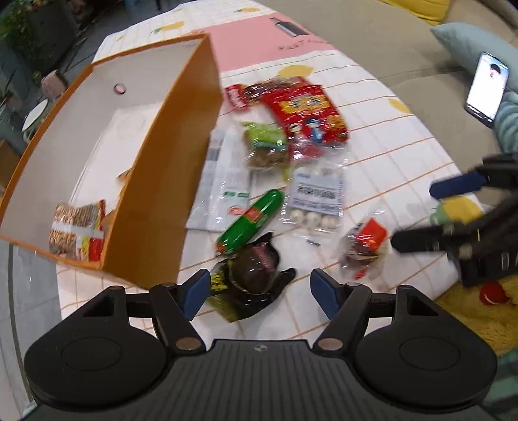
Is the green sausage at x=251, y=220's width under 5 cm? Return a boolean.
True

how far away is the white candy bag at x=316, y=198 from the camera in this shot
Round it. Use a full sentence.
The distance between the lens and the white candy bag at x=316, y=198 is 23 cm.

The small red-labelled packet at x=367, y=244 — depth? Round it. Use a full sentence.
The z-distance from the camera to the small red-labelled packet at x=367, y=244 is 19 cm.

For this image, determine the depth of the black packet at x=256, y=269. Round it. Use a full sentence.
Along the camera's viewing axis, the black packet at x=256, y=269 is 20 cm out.

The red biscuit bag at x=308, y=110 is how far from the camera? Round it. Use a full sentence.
In this image, the depth of the red biscuit bag at x=308, y=110 is roughly 28 cm.

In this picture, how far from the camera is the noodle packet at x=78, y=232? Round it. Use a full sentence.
In this image, the depth of the noodle packet at x=78, y=232 is roughly 21 cm.

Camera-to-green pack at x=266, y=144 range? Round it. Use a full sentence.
The camera sees the green pack at x=266, y=144 at a depth of 24 cm.

